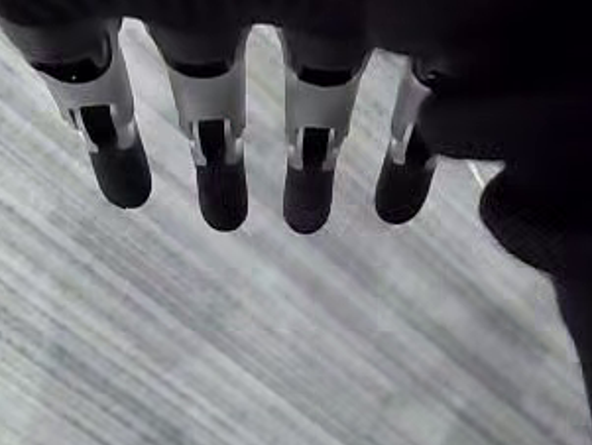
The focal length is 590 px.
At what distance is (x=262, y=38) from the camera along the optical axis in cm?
72.4

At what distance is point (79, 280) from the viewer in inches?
22.58

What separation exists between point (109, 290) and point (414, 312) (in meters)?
0.337

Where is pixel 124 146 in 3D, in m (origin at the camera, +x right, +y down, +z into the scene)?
(-0.041, -0.018, 0.151)

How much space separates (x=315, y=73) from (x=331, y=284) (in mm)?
541

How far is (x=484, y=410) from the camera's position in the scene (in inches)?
26.53

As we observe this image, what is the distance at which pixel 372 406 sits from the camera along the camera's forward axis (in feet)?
2.071

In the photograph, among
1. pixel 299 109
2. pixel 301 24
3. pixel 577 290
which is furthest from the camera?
pixel 299 109

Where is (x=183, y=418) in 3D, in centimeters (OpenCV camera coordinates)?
(-11.0, 19.1, 56.5)

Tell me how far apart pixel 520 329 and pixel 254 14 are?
72.5 cm

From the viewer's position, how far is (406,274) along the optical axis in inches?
27.35

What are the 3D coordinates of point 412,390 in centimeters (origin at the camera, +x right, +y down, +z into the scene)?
(13.3, 19.2, 65.2)

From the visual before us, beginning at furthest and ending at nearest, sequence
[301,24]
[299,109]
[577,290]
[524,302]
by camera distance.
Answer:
1. [524,302]
2. [299,109]
3. [301,24]
4. [577,290]

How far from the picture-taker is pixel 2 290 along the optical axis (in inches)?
21.62

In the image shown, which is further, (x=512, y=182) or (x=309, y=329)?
(x=309, y=329)

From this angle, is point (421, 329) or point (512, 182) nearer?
point (512, 182)

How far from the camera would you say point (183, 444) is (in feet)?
1.830

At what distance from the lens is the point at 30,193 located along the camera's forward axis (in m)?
0.583

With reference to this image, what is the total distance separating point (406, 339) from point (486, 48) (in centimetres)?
64.6

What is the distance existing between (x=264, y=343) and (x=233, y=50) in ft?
1.695

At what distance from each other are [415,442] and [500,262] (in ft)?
0.841

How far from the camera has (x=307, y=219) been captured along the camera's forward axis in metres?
0.182

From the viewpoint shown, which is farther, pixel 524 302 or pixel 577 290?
pixel 524 302
